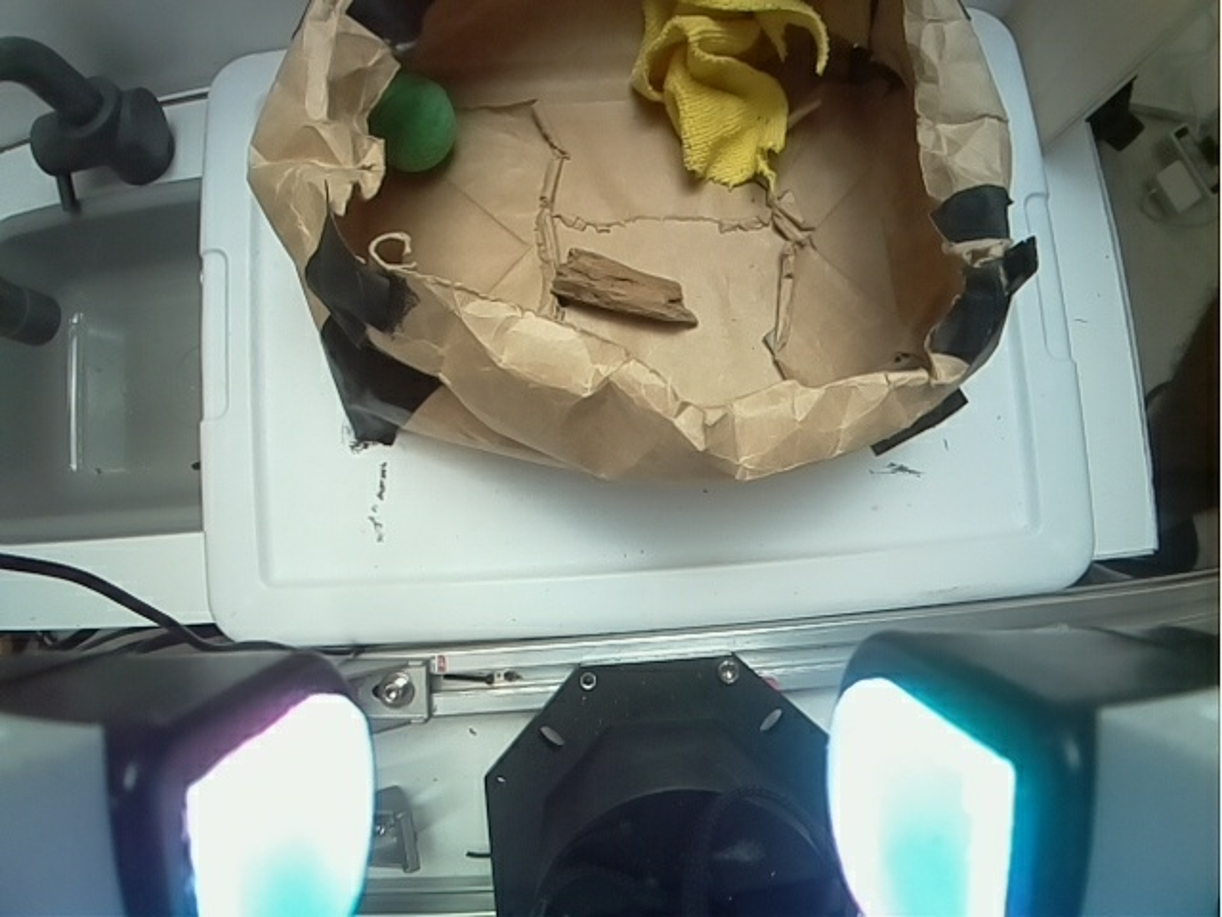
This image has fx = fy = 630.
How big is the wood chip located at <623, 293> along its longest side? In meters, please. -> 0.060 meters end to end.
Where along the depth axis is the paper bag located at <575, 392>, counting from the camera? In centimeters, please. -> About 18.0 centimeters from the camera.
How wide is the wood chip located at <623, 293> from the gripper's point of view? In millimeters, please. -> The wood chip located at <623, 293>: about 23 millimeters.
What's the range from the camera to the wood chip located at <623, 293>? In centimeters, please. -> Estimated at 28.3 centimeters.
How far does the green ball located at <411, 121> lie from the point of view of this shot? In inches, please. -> 10.4 inches, roughly.
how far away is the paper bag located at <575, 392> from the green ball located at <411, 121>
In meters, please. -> They're about 0.170 meters apart.
